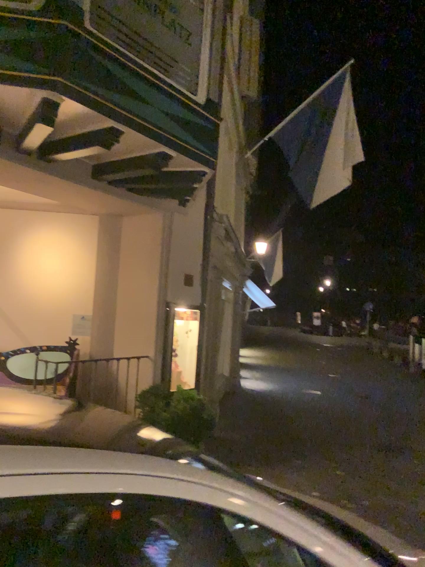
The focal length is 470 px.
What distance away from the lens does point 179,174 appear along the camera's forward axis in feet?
14.3

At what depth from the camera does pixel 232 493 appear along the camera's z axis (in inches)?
41.7

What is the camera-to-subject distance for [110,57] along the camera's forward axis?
10.7 feet

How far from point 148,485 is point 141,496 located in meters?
0.02

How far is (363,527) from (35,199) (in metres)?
4.22

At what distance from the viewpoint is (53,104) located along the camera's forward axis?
3.06 m

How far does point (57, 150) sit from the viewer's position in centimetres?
369

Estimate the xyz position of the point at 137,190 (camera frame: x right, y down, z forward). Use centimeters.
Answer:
(-73, -86, 464)

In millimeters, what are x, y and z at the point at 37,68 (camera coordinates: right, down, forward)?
(-1086, -1301, 2938)

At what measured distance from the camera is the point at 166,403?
177 inches

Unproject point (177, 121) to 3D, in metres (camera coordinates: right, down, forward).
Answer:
(-0.29, -1.28, 3.89)

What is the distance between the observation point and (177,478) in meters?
1.01

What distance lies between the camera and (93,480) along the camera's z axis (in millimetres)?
903

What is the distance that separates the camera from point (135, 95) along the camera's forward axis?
137 inches

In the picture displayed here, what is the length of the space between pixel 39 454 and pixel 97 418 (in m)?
0.27

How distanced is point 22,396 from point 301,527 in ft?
2.81

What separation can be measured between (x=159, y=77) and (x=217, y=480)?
334 cm
